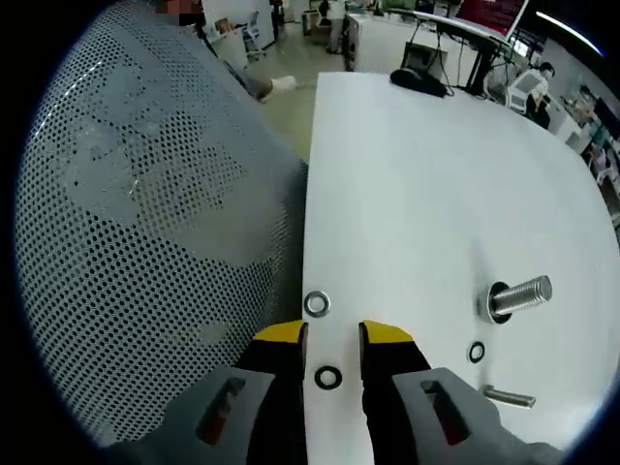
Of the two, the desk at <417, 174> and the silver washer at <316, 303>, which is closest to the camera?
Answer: The silver washer is closer.
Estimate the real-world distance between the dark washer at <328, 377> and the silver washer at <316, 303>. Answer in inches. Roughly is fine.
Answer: The distance is about 2 inches.
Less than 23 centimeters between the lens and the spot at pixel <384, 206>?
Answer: Yep.
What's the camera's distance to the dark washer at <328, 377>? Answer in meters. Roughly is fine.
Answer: Approximately 0.12 meters.
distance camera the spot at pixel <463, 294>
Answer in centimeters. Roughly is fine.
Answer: It's roughly 14 centimeters from the lens.
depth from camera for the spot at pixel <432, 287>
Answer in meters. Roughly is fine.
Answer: Approximately 0.14 meters.
